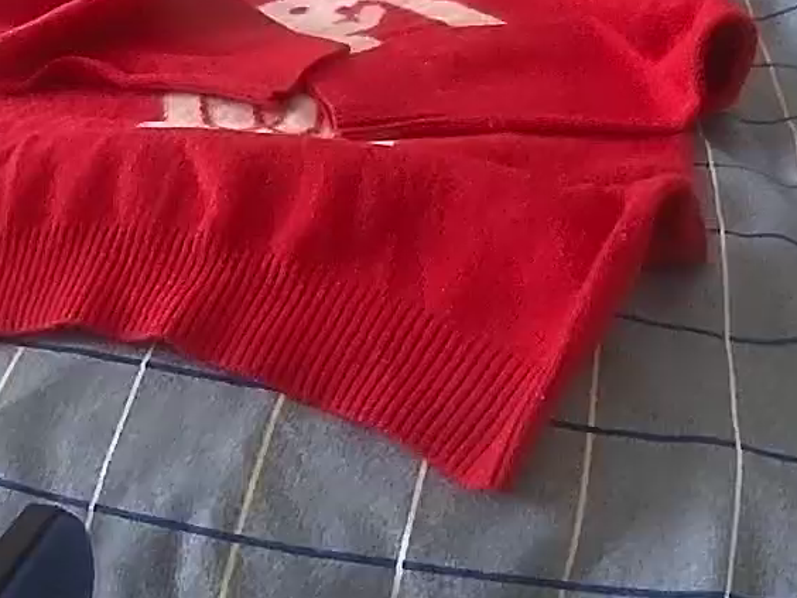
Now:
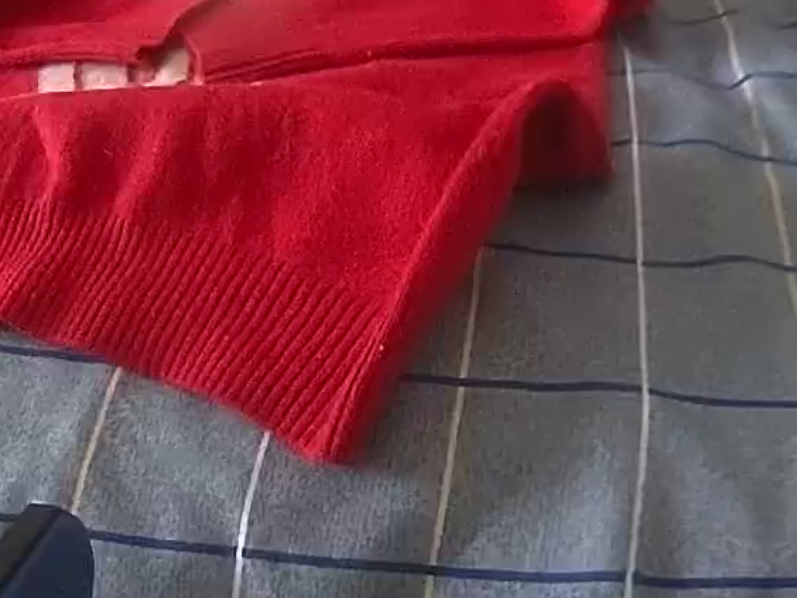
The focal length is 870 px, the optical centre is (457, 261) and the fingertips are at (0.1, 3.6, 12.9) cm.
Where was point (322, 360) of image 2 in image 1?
[475, 402]
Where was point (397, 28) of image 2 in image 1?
[510, 103]
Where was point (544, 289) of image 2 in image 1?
[654, 355]
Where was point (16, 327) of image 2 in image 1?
[178, 348]
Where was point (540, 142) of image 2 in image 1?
[659, 230]
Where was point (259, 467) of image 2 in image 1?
[418, 491]
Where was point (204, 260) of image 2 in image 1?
[360, 304]
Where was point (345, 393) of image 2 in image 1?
[508, 434]
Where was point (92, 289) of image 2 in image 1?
[253, 320]
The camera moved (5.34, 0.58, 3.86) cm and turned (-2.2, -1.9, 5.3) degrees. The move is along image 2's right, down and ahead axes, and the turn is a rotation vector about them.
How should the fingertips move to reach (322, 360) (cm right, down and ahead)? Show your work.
In image 1: (475, 402)
Lens distortion: small
Without the rotation = (475, 402) rotated by (2.2, 1.9, -5.3) degrees = (515, 365)
Disparity in x = 515 - 322 = 193 px
Pixels from centre = 515 - 457 = 58 px
Depth = (focal length · move right - pixels from centre · move ahead) / disparity = (870 · 5.34 - 58 · 3.86) / 193 = (4645.8 - 223.88) / 193 = 4421.92 / 193 = 22.9 cm
Right of the camera = (x - centre x) · depth / focal length = (322 - 457) · 22.9 / 870 = -3.6 cm
Down from the camera = (y - centre y) · depth / focal length = (360 - 261) · 22.9 / 870 = 2.6 cm
Offset = (right, down, depth) - fingertips = (-3.6, 2.6, 22.9) - (0.1, 3.6, 12.9) = (-3.7, -1.0, 10.0) cm
Is that point where the fingertips would close? no
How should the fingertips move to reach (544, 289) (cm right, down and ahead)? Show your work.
In image 1: (654, 355)
Lens distortion: small
Without the rotation = (654, 355) rotated by (2.2, 1.9, -5.3) degrees = (690, 302)
Disparity in x = 690 - 544 = 146 px
Pixels from centre = 690 - 457 = 233 px
Depth = (focal length · move right - pixels from centre · move ahead) / disparity = (870 · 5.34 - 233 · 3.86) / 146 = (4645.8 - 899.38) / 146 = 3746.42 / 146 = 25.7 cm
Right of the camera = (x - centre x) · depth / focal length = (544 - 457) · 25.7 / 870 = 2.6 cm
Down from the camera = (y - centre y) · depth / focal length = (289 - 261) · 25.7 / 870 = 0.8 cm
Offset = (right, down, depth) - fingertips = (2.6, 0.8, 25.7) - (0.1, 3.6, 12.9) = (2.5, -2.8, 12.8) cm
Is that point where the fingertips would close? no
